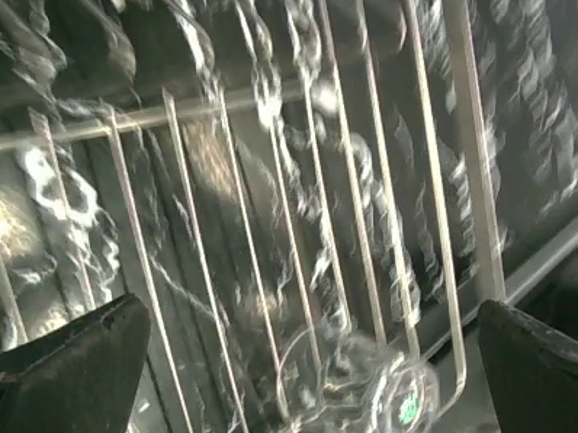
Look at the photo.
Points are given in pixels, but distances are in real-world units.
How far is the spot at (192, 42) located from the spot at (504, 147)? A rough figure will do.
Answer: 29 centimetres
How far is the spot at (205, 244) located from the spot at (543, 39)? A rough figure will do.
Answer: 40 centimetres
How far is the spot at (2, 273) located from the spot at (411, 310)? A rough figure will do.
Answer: 27 centimetres
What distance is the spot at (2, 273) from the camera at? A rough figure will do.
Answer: 25 centimetres
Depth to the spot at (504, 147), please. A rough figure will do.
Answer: 48 centimetres
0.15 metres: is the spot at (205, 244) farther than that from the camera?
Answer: yep
